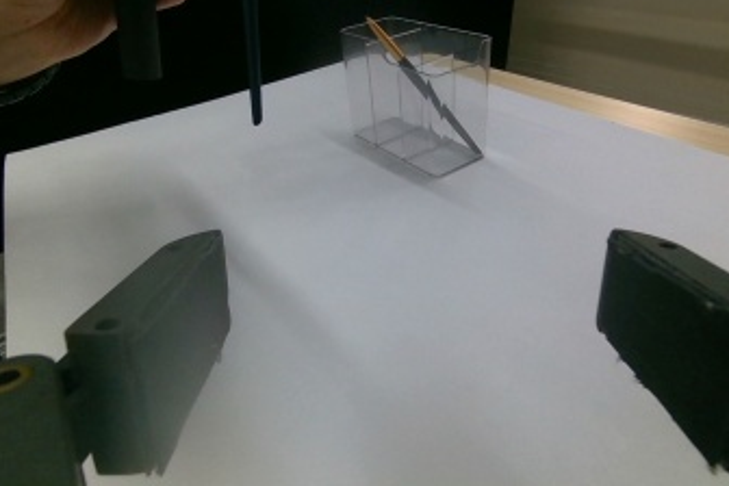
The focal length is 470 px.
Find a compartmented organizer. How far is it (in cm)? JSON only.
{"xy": [413, 96], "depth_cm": 36.3}
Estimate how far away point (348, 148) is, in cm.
44.8
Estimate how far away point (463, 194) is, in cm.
36.3
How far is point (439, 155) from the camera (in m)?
0.376
